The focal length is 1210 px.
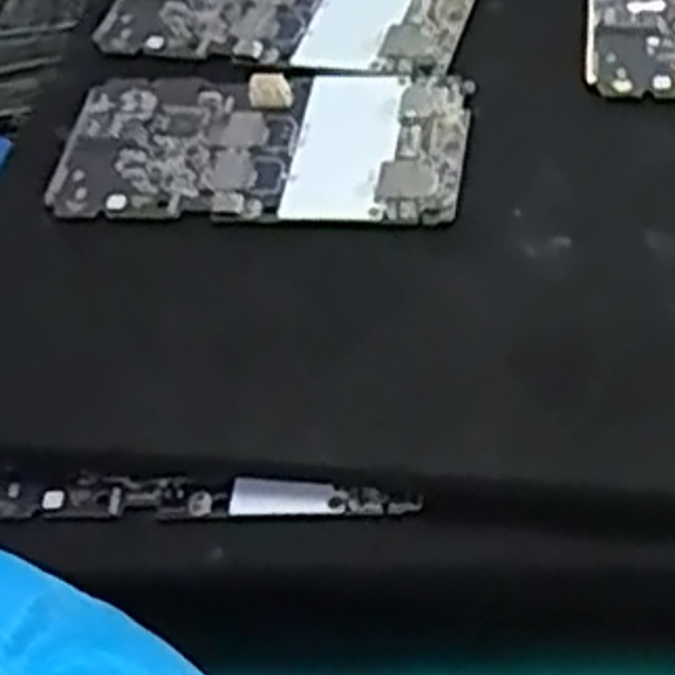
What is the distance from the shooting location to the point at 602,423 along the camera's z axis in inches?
12.57

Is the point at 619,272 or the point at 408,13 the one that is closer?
the point at 619,272

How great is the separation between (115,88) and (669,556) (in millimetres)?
245

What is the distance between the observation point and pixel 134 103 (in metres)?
0.425

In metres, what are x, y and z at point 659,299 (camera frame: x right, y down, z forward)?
(0.093, -0.011, 0.346)

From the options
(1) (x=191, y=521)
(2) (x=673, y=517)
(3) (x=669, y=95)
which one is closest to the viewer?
(2) (x=673, y=517)

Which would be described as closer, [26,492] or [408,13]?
[26,492]

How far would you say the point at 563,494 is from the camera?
310 mm

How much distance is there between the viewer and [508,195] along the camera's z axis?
0.377m

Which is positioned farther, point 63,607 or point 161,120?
point 161,120

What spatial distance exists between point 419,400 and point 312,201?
0.251 feet

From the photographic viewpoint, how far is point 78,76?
436 mm

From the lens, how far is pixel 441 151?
1.259 feet

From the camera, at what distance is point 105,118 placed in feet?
1.379

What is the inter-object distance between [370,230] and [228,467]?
0.086 meters

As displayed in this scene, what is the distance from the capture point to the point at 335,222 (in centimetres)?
37.4

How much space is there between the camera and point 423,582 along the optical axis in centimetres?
33.9

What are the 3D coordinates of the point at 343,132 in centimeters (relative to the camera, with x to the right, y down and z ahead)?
(0.3, -6.5, 39.5)

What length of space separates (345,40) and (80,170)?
0.100 meters

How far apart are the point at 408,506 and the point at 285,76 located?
6.25 inches

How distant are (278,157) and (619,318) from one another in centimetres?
12.2

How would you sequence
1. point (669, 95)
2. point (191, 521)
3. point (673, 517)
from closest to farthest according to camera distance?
point (673, 517) → point (191, 521) → point (669, 95)

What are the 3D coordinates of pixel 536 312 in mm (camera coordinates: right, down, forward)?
(58, -7, 350)
